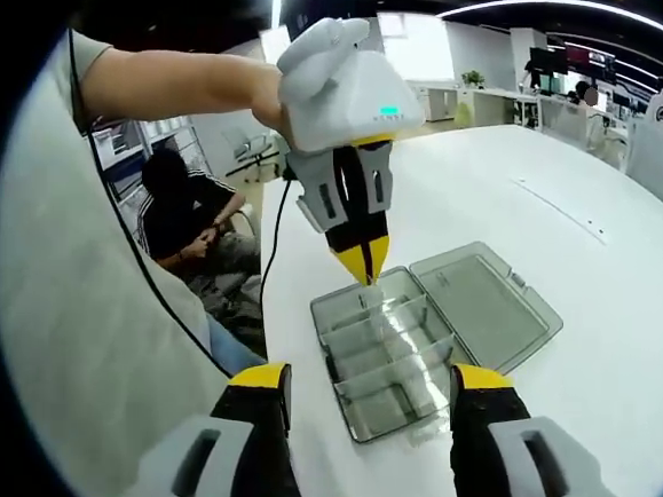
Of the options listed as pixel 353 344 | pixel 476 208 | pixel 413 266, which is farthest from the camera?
pixel 476 208

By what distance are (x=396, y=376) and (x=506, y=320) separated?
13.5cm

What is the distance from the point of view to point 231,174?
4.238 metres

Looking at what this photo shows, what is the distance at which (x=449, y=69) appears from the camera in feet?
11.309

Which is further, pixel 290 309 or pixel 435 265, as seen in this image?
pixel 290 309

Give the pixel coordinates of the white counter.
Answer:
(618,357)

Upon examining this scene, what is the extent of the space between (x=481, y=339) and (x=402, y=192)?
366 millimetres

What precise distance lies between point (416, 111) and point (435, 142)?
76.2 centimetres

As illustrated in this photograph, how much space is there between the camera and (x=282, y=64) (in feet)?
0.300

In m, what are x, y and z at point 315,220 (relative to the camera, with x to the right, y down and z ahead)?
(-0.012, -0.021, 0.182)

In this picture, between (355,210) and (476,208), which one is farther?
(476,208)

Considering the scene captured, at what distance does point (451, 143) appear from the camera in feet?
2.289

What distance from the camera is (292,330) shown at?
0.976 feet

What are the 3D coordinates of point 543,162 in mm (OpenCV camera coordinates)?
(621, -275, 483)

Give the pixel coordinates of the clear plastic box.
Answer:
(407, 353)

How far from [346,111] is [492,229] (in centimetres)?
34.9

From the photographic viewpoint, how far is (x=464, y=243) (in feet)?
1.083

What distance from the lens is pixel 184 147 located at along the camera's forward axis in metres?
2.998

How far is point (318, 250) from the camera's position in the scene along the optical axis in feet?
1.355
